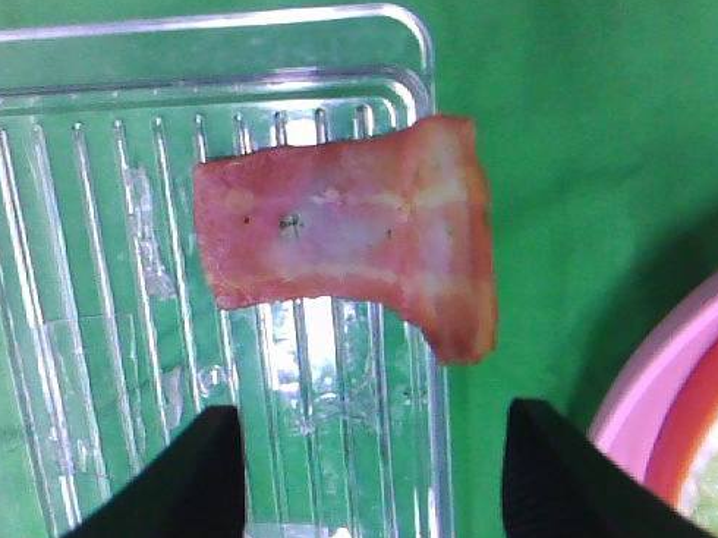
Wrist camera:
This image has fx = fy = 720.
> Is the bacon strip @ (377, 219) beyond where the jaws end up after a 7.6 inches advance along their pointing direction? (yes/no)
No.
